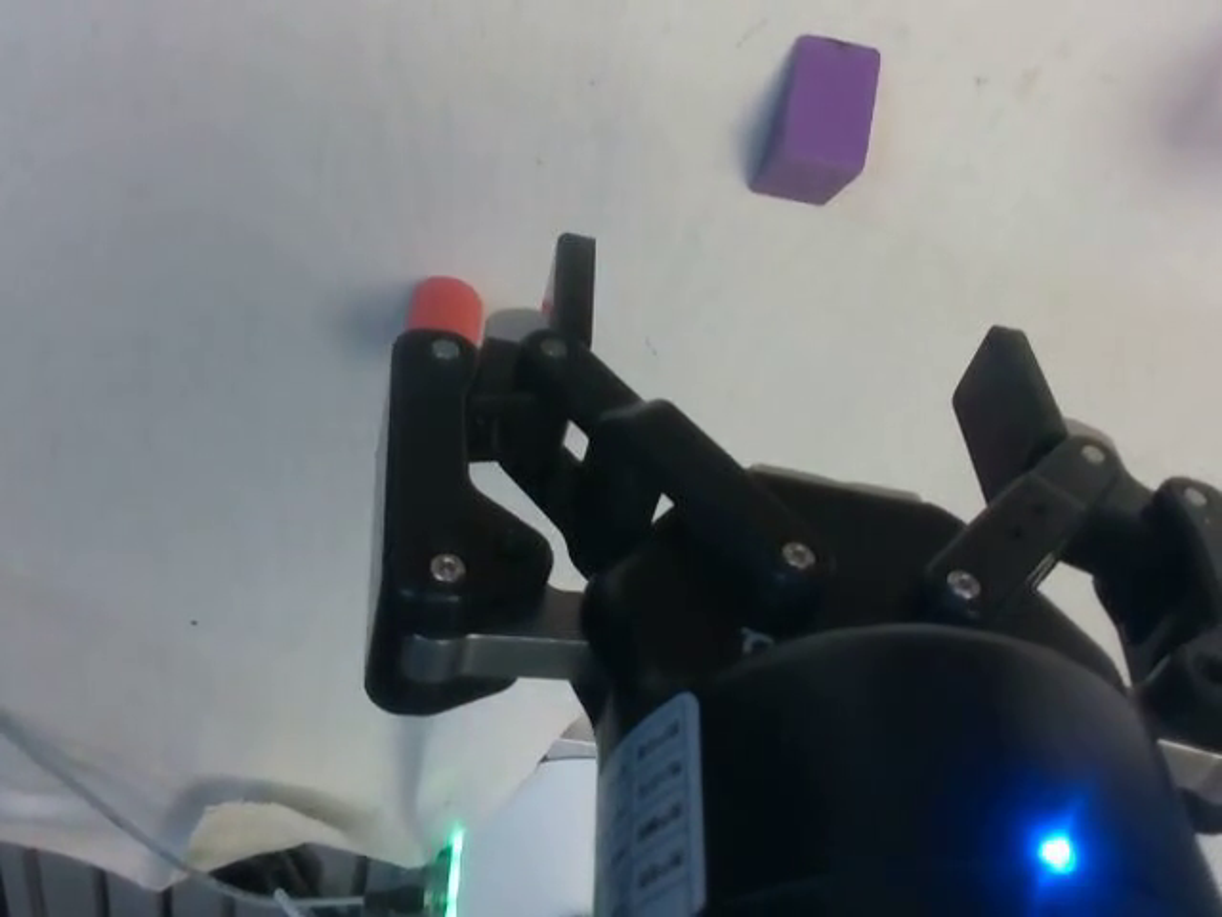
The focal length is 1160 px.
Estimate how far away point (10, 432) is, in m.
0.496
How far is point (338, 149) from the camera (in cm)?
41.4
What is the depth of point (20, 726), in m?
0.624
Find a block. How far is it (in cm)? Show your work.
Location: (816, 151)
Edges: (799, 201), (849, 45)
Span in pixels = sqrt((849 - 799)**2 + (201 - 45)**2) = 164 px
Real span ~ 5.5 cm
Distance = focal length * real span / span in pixels = 1160 * 5.5 / 164 = 38.9 cm
